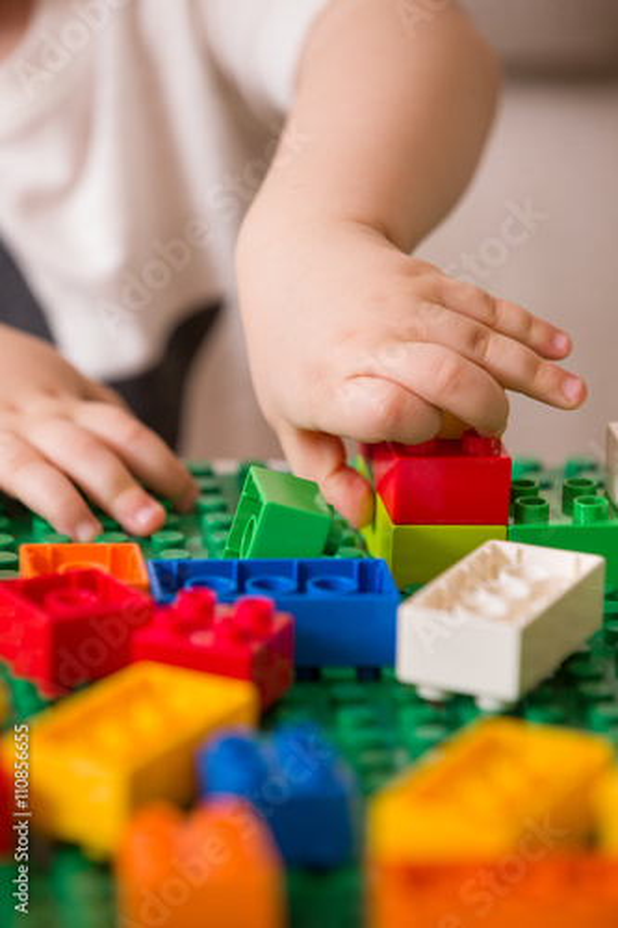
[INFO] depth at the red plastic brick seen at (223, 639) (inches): 17.0
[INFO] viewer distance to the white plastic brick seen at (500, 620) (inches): 17.5
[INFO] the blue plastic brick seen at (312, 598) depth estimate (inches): 18.1
